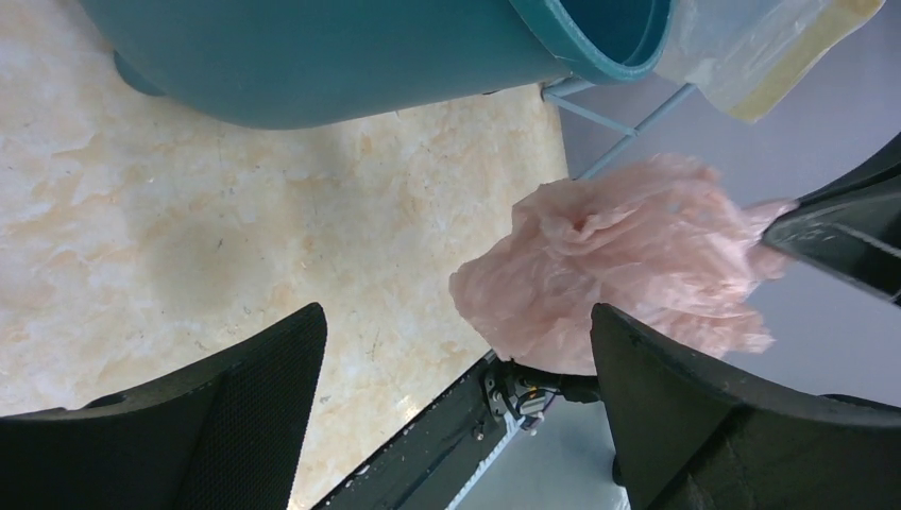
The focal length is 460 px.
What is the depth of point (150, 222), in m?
0.290
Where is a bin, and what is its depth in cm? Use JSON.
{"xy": [319, 64], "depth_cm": 19.6}
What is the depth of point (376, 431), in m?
0.437
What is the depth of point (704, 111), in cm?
67.0
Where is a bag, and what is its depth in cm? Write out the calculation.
Location: (627, 255)
Edge pixels: (449, 290), (763, 245)
Size in the image = sqrt((763 - 449)^2 + (290 - 245)^2) = 317 px
True size: about 16.9 cm
Distance = focal length * true size / size in the image = 460 * 16.9 / 317 = 24.5 cm
